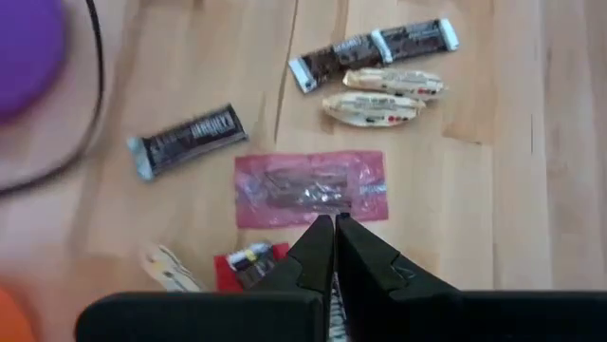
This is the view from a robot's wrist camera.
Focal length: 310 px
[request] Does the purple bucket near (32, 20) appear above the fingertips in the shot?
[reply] Yes.
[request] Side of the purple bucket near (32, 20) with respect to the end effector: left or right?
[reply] Going by the photo, left.
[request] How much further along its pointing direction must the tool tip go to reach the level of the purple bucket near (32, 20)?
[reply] Estimated 12.4 cm.
